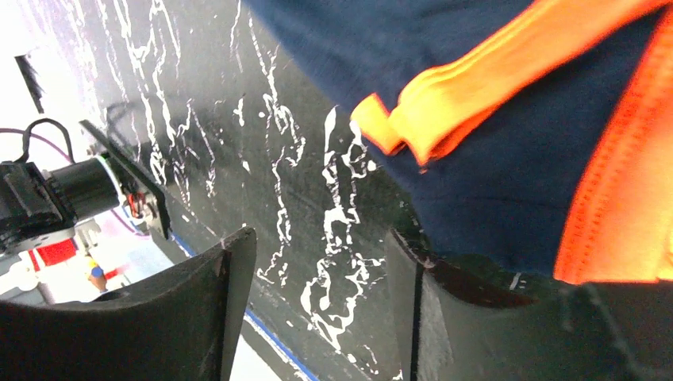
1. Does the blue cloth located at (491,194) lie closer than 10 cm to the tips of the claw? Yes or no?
yes
